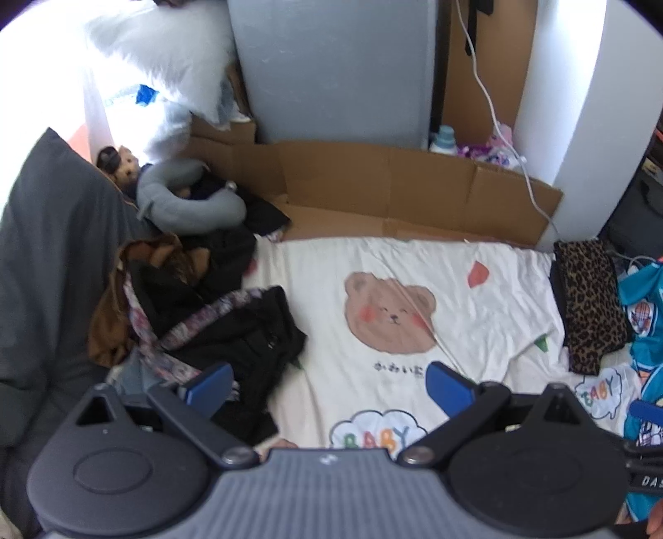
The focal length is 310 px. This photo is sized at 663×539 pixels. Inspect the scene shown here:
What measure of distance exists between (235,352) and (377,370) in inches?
10.82

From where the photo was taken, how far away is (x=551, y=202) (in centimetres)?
56.9

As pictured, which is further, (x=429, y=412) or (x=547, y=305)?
(x=547, y=305)

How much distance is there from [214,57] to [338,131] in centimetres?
35.5

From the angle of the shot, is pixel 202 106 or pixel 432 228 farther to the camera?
pixel 432 228

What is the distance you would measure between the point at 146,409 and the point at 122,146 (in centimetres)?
80.5

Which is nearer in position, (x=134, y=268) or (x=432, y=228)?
(x=134, y=268)

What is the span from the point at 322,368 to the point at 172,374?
11.22 inches

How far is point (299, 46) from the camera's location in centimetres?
49.5

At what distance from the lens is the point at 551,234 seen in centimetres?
64.5

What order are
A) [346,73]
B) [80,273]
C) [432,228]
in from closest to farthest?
[80,273], [346,73], [432,228]

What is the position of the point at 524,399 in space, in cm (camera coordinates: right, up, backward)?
(6.4, -3.6, -8.1)

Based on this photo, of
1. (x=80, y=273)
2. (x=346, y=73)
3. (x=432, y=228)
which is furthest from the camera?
(x=432, y=228)

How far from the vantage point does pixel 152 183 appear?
0.606 m

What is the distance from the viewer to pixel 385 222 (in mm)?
806

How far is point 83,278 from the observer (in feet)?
1.550

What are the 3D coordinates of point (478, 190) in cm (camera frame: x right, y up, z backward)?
(35.1, 24.2, -63.9)

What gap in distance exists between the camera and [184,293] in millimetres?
536

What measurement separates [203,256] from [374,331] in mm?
403

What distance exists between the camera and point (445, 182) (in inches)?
26.08

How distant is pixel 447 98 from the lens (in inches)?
28.53

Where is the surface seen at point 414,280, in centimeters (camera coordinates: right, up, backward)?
(18.9, 2.6, -67.7)

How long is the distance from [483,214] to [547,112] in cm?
33.9
